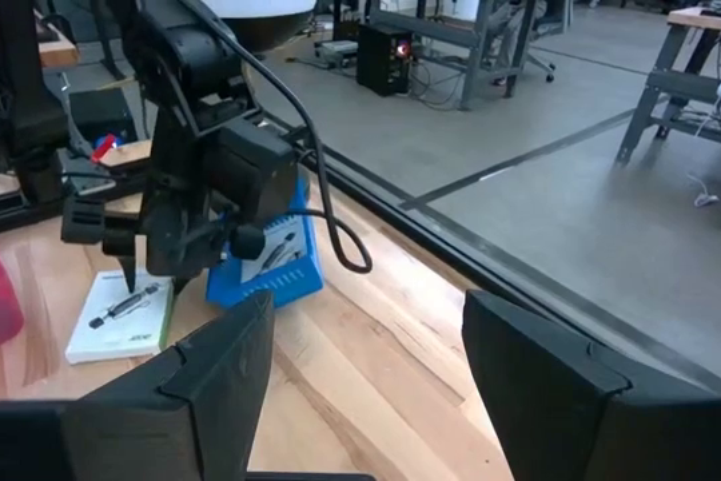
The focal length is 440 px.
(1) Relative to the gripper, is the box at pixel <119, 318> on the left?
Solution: Yes
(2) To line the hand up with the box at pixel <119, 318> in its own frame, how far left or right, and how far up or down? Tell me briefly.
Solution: The gripper should go 22.4 cm left and 17.0 cm down.
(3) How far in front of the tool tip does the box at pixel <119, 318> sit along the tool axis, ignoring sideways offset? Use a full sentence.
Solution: Along the tool axis, the box at pixel <119, 318> sits beyond the tool tip by 27.5 cm.
